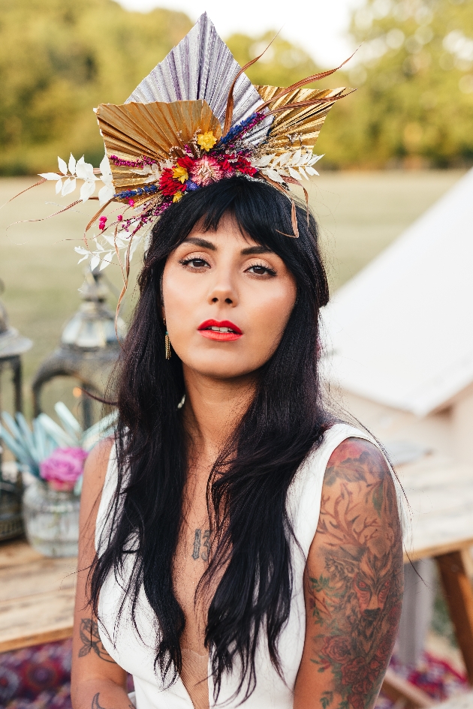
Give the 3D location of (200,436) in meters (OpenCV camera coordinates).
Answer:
(-0.09, 0.20, 1.71)

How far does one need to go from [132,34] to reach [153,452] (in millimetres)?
17581

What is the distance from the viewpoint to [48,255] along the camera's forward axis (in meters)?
14.4

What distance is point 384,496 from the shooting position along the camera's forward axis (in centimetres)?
137

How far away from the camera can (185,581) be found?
1559 millimetres

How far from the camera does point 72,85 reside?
56.3 feet

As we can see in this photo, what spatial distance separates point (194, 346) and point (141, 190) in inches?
15.1

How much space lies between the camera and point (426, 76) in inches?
752

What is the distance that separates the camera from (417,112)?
734 inches

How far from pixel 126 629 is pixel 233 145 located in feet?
3.56

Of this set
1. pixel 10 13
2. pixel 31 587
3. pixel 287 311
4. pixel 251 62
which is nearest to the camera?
pixel 251 62

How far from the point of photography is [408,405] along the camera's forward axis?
3975 mm

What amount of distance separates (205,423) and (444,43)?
2031cm

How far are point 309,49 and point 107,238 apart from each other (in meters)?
17.0

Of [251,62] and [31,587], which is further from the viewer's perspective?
[31,587]

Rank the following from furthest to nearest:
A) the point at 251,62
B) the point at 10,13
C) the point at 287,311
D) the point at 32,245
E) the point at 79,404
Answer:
the point at 10,13 → the point at 32,245 → the point at 79,404 → the point at 287,311 → the point at 251,62

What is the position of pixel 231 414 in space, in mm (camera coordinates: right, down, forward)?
(-11, 139, 1609)

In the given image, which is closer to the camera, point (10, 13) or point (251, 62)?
point (251, 62)

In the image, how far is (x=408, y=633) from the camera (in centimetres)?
307

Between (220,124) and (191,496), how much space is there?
2.80 feet

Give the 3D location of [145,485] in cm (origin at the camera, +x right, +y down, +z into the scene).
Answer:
(-22, 32, 168)

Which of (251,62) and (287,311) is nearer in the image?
(251,62)

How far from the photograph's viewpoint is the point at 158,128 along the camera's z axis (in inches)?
57.6
